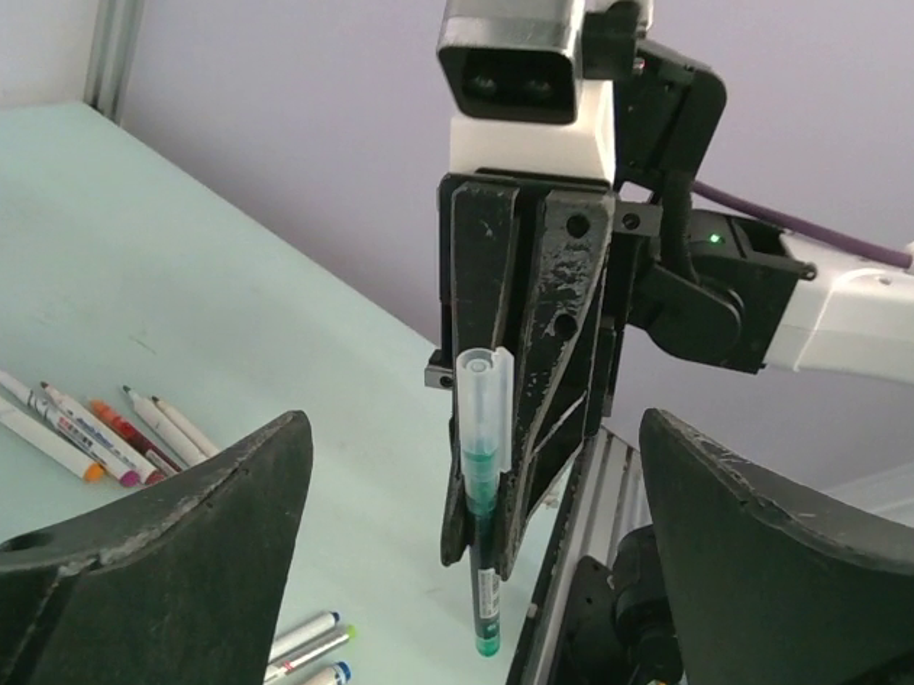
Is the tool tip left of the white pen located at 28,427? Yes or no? no
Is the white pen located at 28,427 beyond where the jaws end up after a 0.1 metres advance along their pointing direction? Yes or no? yes
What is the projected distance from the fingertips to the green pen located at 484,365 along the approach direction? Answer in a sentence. That'd be 0.020 metres.
